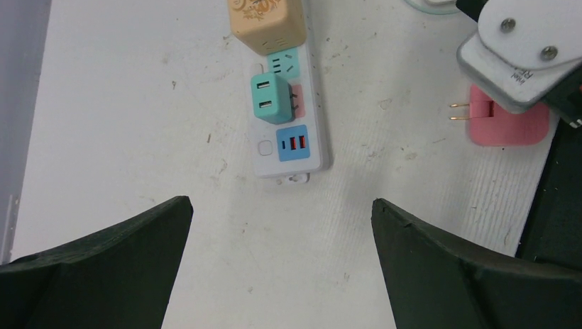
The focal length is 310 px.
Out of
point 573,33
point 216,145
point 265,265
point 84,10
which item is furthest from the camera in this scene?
point 84,10

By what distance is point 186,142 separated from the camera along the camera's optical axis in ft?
1.321

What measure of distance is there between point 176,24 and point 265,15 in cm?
20.4

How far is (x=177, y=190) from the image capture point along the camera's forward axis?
408 mm

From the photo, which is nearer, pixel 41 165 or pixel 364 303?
pixel 364 303

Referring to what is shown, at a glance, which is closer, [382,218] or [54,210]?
[382,218]

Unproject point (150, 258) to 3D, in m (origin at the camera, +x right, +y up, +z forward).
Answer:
(-0.050, -0.033, 0.107)

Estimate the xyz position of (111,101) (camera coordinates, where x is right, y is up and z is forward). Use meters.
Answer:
(-0.265, 0.093, 0.452)

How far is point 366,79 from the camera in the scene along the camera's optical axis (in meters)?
0.321

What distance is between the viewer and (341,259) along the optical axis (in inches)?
12.98

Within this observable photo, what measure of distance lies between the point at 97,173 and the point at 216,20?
11.38 inches

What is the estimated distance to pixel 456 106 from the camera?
0.290 metres

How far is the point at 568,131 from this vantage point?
0.851ft

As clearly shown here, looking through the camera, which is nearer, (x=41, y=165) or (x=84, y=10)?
(x=84, y=10)

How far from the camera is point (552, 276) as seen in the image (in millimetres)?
46

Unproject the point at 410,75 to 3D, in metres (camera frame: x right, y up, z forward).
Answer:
(0.119, 0.088, 0.305)

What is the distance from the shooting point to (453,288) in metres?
0.073

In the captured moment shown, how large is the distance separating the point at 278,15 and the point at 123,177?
0.330m

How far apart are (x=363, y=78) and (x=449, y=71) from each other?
8.1 centimetres

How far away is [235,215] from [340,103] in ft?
0.595

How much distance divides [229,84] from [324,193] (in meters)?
0.178

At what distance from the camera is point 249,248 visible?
14.53 inches

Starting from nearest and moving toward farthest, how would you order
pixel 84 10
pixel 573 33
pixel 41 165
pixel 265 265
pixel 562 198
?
pixel 573 33 < pixel 562 198 < pixel 265 265 < pixel 84 10 < pixel 41 165
